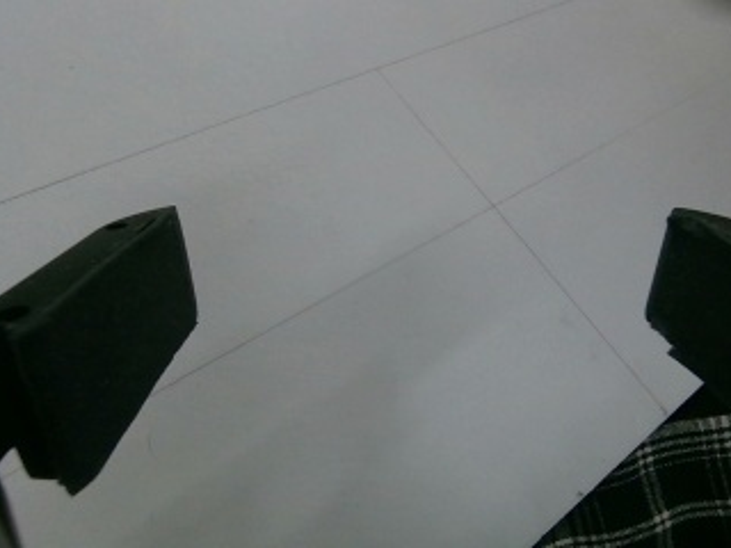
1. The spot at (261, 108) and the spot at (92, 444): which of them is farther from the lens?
the spot at (261, 108)
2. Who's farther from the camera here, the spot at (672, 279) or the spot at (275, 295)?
the spot at (275, 295)
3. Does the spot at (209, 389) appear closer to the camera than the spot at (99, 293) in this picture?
no
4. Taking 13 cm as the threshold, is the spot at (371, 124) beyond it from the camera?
yes
